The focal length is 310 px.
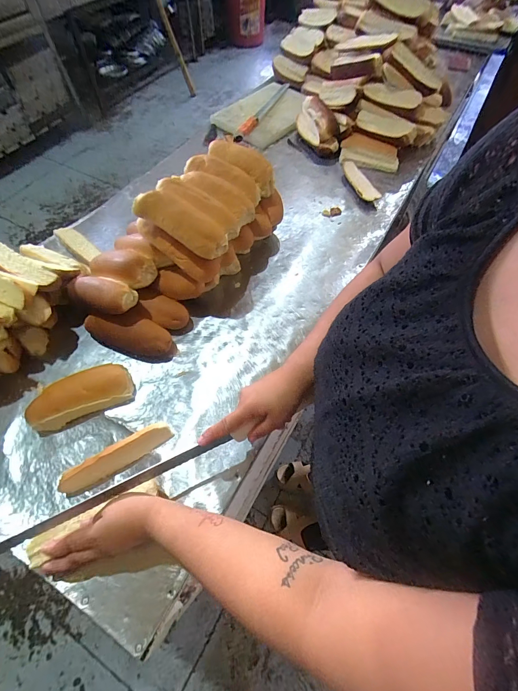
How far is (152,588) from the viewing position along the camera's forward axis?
37.9 cm

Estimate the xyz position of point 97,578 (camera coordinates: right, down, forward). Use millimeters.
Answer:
(-197, 285, 383)

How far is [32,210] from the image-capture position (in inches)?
75.33

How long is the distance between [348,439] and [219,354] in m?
0.340

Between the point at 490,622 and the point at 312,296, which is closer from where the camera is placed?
the point at 490,622

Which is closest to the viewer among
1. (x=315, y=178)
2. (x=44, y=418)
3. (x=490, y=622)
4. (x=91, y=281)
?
(x=490, y=622)

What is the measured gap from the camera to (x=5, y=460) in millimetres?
446

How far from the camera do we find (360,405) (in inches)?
9.04

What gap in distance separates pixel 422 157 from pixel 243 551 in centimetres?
104.1

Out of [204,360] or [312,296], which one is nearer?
[204,360]

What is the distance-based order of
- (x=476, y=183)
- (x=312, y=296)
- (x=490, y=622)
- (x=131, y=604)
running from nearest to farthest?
(x=490, y=622), (x=476, y=183), (x=131, y=604), (x=312, y=296)

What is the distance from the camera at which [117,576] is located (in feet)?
1.258

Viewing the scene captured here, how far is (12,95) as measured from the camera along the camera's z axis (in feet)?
5.998

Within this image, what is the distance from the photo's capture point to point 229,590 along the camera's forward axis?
25.7cm

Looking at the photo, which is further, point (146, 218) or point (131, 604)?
point (146, 218)

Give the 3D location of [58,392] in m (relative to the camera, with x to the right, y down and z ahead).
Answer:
(-0.294, 0.070, 0.458)

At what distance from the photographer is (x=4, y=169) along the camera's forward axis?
78.73 inches

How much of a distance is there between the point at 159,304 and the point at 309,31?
112.0 centimetres

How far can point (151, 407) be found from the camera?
491 mm

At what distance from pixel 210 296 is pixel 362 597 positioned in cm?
53.3

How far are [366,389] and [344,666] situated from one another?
0.171 metres

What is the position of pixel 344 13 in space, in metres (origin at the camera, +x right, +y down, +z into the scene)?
(0.260, -1.013, 0.955)

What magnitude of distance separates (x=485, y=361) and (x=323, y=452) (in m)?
0.137
